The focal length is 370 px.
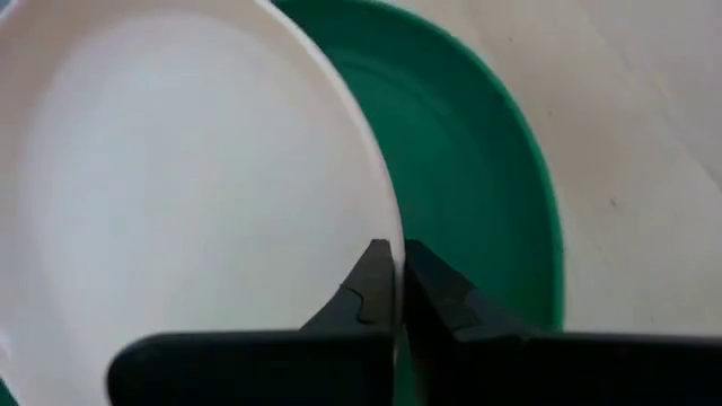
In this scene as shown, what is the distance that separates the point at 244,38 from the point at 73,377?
6.17 inches

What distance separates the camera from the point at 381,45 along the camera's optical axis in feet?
0.539

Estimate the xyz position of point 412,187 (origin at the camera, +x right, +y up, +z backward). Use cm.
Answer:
(2.2, 0.7, -15.8)

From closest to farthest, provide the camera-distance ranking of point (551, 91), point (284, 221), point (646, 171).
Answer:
point (284, 221) → point (646, 171) → point (551, 91)

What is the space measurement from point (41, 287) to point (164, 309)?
2.44 inches

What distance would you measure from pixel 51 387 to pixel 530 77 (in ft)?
0.832

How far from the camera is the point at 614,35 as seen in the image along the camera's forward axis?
0.169m

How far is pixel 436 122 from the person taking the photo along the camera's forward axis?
0.155 metres

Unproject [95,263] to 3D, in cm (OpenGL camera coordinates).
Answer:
(-11.4, -2.5, -15.6)

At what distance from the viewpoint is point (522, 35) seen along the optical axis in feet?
0.605

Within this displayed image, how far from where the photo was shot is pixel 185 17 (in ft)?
0.409

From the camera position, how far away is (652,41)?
163 millimetres

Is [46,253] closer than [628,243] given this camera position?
No

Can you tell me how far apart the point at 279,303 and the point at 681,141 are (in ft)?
0.551

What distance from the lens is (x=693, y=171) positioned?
0.458ft

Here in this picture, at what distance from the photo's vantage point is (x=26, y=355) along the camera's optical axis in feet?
0.507

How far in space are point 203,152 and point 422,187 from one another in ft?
0.286

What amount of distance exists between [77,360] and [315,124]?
147mm

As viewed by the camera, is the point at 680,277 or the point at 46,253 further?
the point at 46,253

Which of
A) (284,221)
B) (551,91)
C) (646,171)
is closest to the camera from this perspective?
(284,221)

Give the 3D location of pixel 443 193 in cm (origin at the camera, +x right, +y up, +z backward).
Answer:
(3.4, 0.4, -14.9)

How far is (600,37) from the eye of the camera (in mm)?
171

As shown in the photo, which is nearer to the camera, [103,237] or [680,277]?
[680,277]
